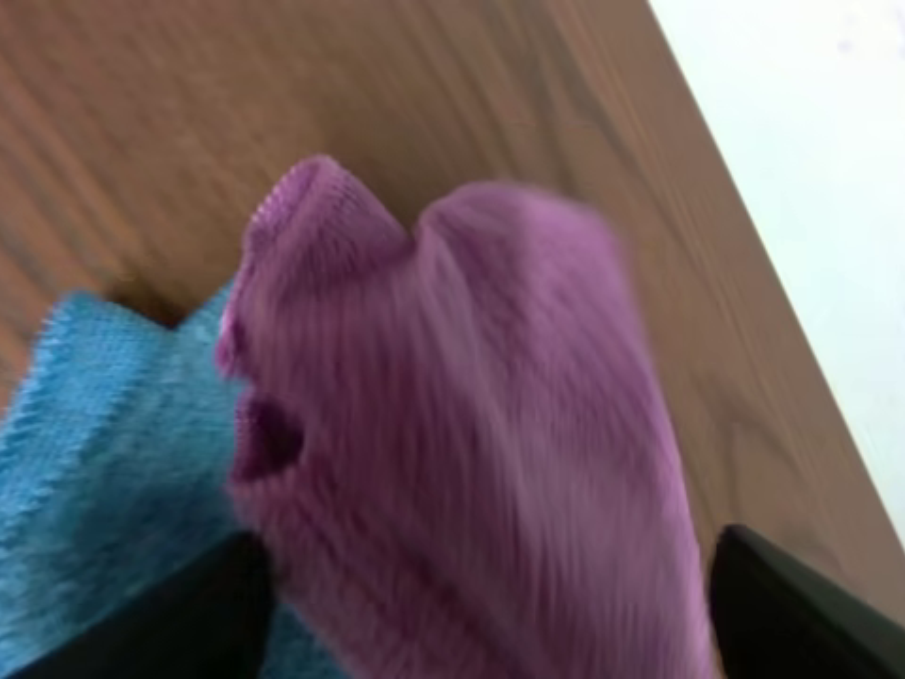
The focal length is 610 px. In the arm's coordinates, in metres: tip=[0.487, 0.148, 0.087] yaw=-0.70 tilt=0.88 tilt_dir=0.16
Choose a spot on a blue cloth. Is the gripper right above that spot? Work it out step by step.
Blue cloth: pixel (87, 506)
Going straight down, the gripper lands at: (263, 505)
Offset right in the image ≈ -0.045 m
Offset up in the image ≈ 0.004 m
Image right, in the arm's axes = (cos(yaw), sin(yaw)) = (cos(-0.70), sin(-0.70)) = (0.765, -0.644)
Image up, in the arm's axes = (-sin(yaw), cos(yaw)) = (0.644, 0.765)
Move = offset right · image right + offset up · image up = -0.045 · (0.765, -0.644) + 0.004 · (0.644, 0.765) = (-0.032, 0.032) m
New position = tip + move = (0.487, 0.148) + (-0.032, 0.032) = (0.455, 0.180) m
Distance to move = √((-0.032)² + 0.032²) = 0.045 m
Lined up (within 0.02 m)? 0.045 ≥ 0.02, so no
